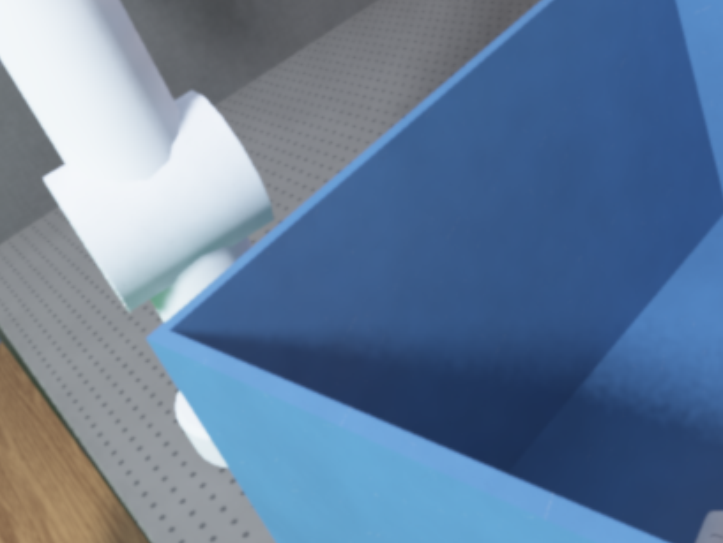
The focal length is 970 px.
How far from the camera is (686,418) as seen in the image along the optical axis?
0.551 m

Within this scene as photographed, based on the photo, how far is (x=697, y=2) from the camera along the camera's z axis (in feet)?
1.944

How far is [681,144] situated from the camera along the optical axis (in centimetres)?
63.2

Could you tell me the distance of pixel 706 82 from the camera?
62.6cm

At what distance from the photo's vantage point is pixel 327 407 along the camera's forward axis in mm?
320

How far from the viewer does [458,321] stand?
1.699ft

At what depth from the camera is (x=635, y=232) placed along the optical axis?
2.014 feet

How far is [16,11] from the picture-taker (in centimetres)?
50.8
